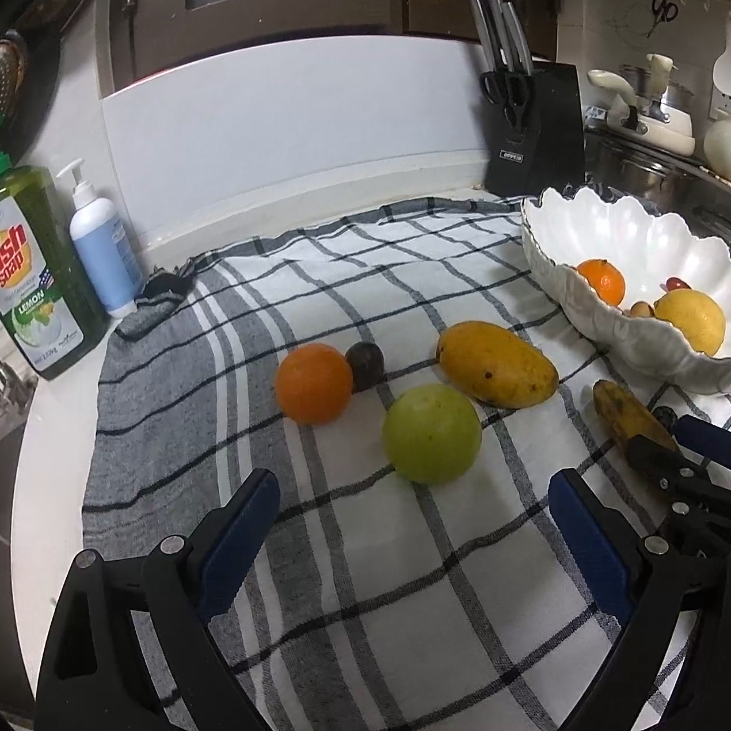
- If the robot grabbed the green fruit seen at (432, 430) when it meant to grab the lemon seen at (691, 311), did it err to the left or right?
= left
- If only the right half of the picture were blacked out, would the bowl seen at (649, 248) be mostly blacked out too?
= yes
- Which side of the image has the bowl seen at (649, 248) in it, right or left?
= right
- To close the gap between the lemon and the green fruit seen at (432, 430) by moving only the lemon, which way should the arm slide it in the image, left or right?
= left
